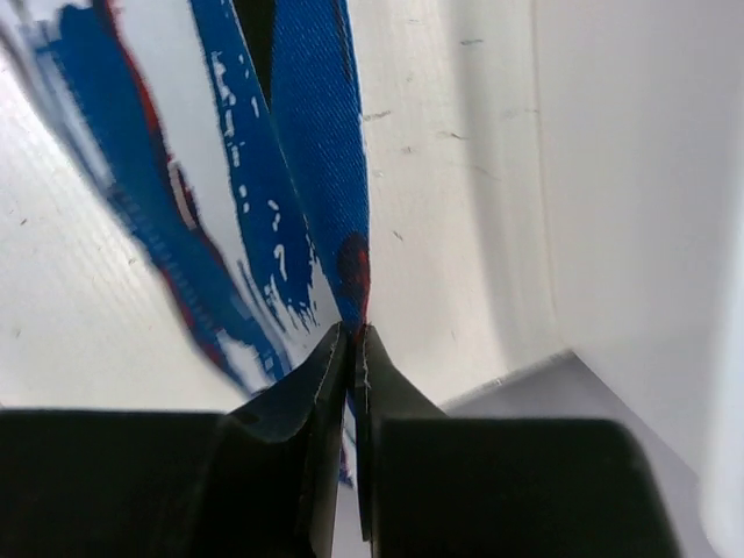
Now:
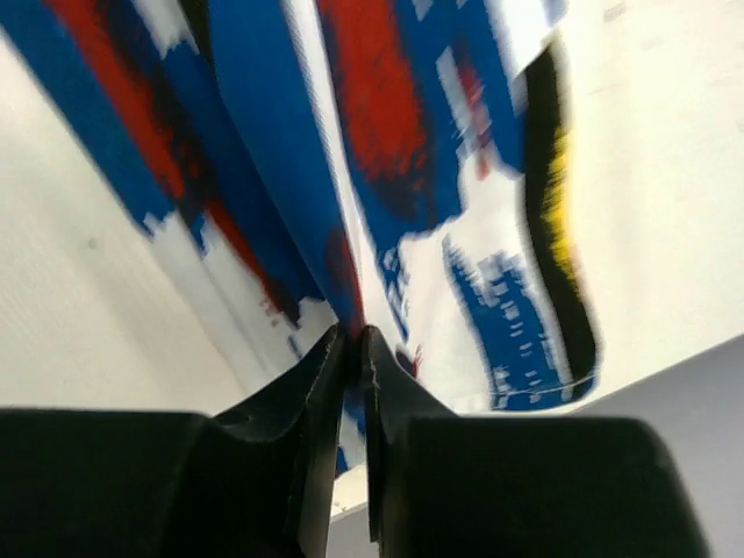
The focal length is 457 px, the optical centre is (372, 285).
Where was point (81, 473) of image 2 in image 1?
on the gripper
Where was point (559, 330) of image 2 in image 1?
hidden
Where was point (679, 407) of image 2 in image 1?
hidden
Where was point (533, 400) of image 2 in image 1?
hidden
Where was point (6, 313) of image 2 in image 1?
out of view
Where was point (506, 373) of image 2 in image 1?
hidden
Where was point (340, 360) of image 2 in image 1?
on the gripper
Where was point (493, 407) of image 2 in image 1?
hidden
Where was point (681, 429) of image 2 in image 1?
hidden
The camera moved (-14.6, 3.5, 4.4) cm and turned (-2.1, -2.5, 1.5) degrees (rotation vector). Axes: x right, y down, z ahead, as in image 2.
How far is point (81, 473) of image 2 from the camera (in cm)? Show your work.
Same point in image 1: it moves with the camera, so can't triangulate
Estimated depth: about 3.0 cm
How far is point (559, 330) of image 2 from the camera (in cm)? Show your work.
Same point in image 1: hidden, so can't triangulate
Estimated depth: about 22.9 cm
